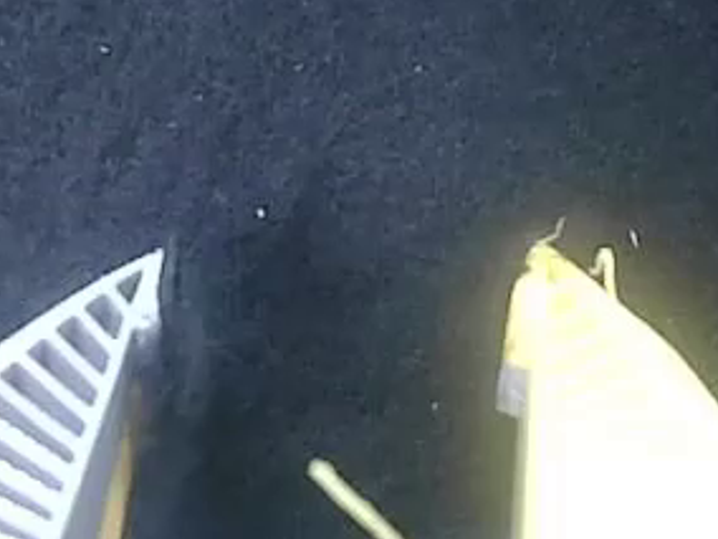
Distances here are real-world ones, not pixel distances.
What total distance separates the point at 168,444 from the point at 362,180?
0.145 ft

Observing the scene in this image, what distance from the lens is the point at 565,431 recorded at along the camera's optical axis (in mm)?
103

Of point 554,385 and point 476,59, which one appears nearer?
point 554,385

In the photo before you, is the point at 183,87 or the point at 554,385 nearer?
the point at 554,385

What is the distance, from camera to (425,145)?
0.532 feet

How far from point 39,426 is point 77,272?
0.047 m

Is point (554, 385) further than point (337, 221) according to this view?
No

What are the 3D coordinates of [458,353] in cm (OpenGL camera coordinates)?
(1.4, -1.1, -16.1)

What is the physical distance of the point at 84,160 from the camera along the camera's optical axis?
15.9 centimetres

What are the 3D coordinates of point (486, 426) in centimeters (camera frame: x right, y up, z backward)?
(1.7, -2.1, -16.0)

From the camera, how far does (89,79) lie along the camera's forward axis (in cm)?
15.9

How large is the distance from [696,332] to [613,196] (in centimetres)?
2.2

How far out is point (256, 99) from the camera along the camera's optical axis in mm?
161

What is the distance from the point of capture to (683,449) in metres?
0.100

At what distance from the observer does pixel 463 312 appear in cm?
16.1

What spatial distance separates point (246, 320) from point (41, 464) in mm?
53

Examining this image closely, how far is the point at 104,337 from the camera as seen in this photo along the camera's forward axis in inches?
5.02

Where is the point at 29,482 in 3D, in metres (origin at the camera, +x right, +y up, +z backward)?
(-0.030, -0.019, -0.107)

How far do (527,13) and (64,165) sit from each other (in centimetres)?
7.0

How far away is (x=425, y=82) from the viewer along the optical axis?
0.534 ft

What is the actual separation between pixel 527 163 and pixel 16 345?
76 mm
